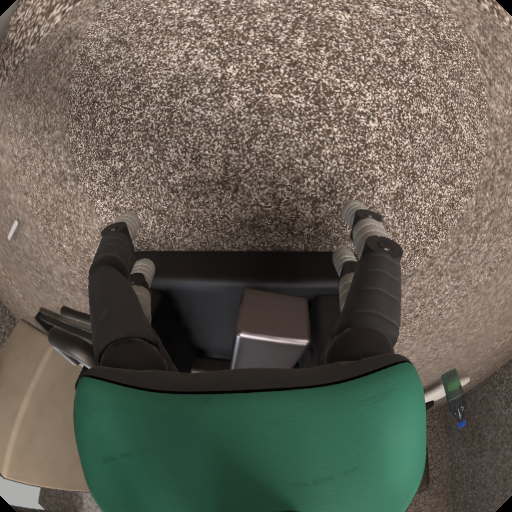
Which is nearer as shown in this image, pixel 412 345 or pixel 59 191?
pixel 59 191

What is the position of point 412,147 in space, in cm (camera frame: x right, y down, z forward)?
(13.8, -9.6, 13.3)

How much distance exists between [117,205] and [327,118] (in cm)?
22.8

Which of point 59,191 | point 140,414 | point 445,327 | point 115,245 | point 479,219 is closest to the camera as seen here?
point 140,414

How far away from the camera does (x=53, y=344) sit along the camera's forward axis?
0.091 meters

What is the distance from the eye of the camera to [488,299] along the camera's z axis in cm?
23.5

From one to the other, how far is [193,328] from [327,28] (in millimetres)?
328

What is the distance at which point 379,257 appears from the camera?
6.8 cm

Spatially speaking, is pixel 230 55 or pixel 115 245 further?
pixel 230 55

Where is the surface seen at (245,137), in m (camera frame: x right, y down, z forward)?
(-0.008, -0.095, 0.151)

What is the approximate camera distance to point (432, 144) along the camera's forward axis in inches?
4.94

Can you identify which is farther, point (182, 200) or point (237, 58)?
point (182, 200)

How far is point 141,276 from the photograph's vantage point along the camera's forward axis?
12.0cm

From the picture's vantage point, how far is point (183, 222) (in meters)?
0.207

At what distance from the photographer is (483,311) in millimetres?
258

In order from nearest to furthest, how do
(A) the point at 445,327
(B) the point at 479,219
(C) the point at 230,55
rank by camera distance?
(C) the point at 230,55 → (B) the point at 479,219 → (A) the point at 445,327

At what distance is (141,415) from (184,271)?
17.7cm

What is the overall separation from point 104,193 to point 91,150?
5.3 cm

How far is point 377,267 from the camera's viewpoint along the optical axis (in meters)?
0.064

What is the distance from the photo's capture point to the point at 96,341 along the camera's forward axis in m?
0.041

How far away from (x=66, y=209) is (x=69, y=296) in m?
0.275

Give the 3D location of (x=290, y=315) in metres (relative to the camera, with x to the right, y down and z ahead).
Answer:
(0.027, 0.047, 0.161)

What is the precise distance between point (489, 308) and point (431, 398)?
0.705 metres
